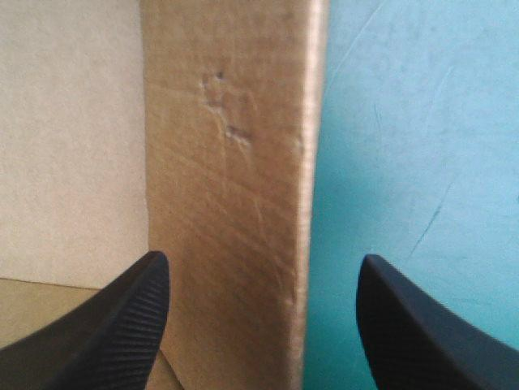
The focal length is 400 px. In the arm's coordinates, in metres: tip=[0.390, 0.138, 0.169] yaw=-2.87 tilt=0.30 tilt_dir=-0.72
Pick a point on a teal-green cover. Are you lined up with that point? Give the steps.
Teal-green cover: at (417, 174)
Going straight down, the gripper lands at: (287, 221)
Offset right in the picture ~ 0.060 m
Offset up in the picture ~ 0.026 m
Picture right, in the arm's axes = (cos(yaw), sin(yaw)) = (cos(-2.87), sin(-2.87)) = (-0.963, -0.268)
Picture up, in the arm's axes = (-sin(yaw), cos(yaw)) = (0.268, -0.963)
Move = offset right * picture right + offset up * picture up = 0.060 * (-0.963, -0.268) + 0.026 * (0.268, -0.963) = (-0.051, -0.041) m
Target = tip + move = (0.390, 0.138) + (-0.051, -0.041) = (0.339, 0.097) m
Length of the move = sqrt((-0.051)**2 + (-0.041)**2) = 0.065 m
Lined up (within 0.02 m)? 0.065 >= 0.02, so no
